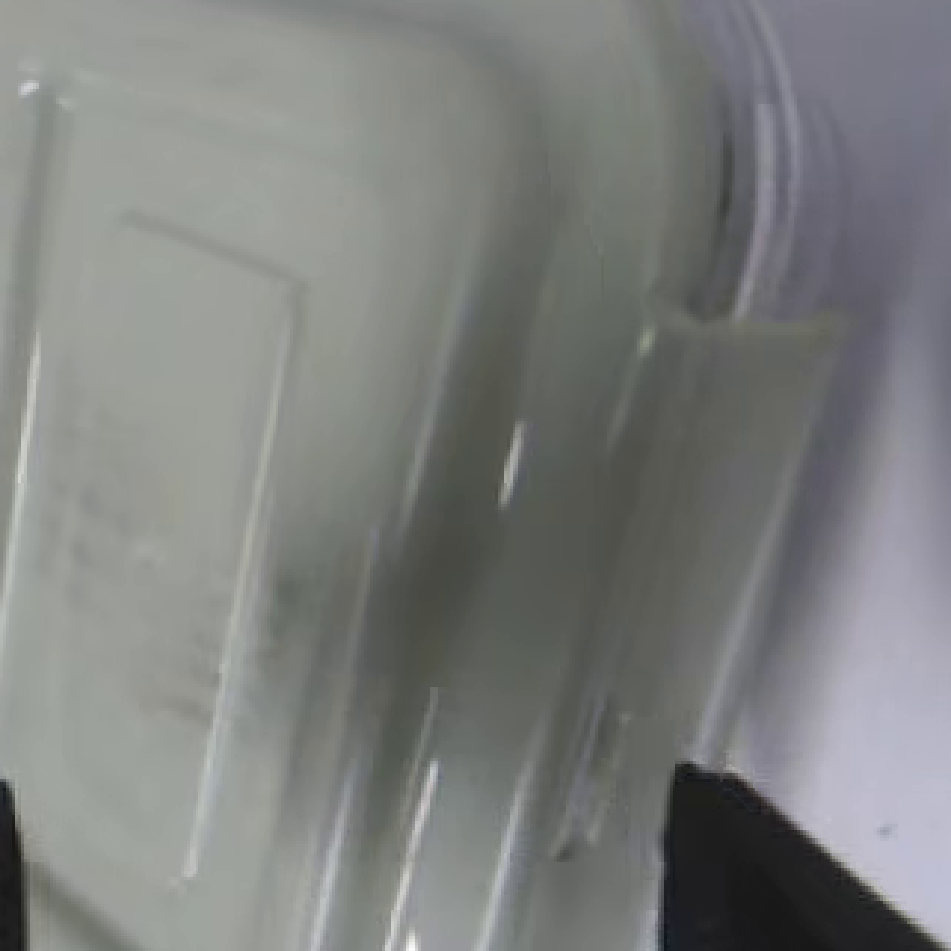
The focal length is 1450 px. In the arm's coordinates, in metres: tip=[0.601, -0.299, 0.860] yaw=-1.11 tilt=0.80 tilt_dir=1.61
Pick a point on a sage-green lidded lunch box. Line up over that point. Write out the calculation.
Sage-green lidded lunch box: pixel (315, 511)
Where the gripper would land: (489, 815)
Offset right in the picture ≈ -0.018 m
Offset up in the picture ≈ 0.028 m
Picture right, in the arm's axes = (cos(yaw), sin(yaw)) = (cos(-1.11), sin(-1.11)) = (0.445, -0.896)
Picture up, in the arm's axes = (-sin(yaw), cos(yaw)) = (0.896, 0.445)
Move = offset right × picture right + offset up × picture up = -0.018 × (0.445, -0.896) + 0.028 × (0.896, 0.445) = (0.017, 0.029) m
Goal = tip + move = (0.601, -0.299) + (0.017, 0.029) = (0.618, -0.270) m
Distance to move = √(0.017² + 0.029²) = 0.034 m
Lined up before moving (within 0.02 m)? 0.034 ≥ 0.02, so no
